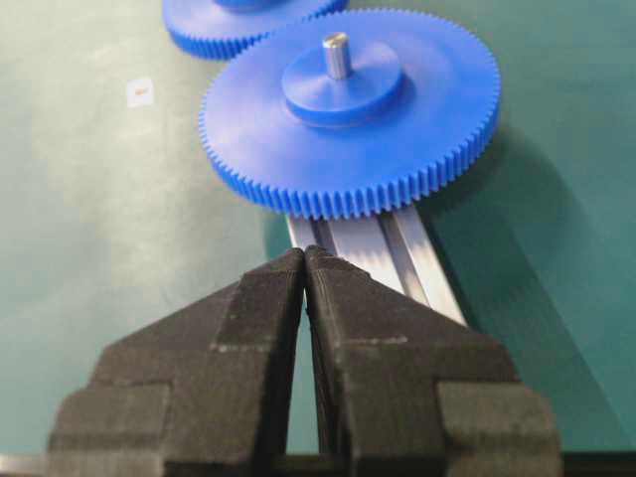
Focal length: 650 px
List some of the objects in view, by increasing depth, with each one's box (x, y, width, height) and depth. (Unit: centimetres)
- metal shaft: [323, 32, 29, 48], 29.9 cm
- blue plastic gear: [199, 10, 301, 209], 30.5 cm
- aluminum rail: [287, 206, 179, 120], 30.9 cm

